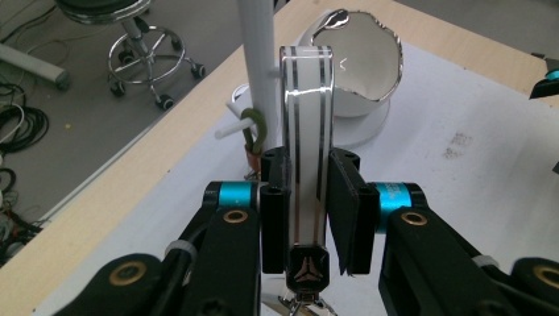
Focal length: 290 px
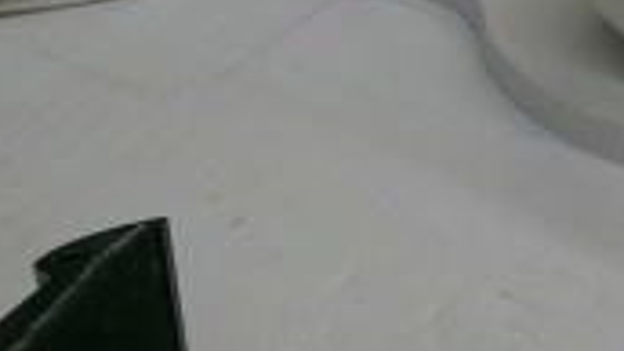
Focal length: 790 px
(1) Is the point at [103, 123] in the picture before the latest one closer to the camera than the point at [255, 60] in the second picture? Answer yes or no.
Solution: No
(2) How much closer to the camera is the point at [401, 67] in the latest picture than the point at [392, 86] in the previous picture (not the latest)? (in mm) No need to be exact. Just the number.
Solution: 50
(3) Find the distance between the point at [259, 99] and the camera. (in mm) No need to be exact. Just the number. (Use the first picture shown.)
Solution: 221
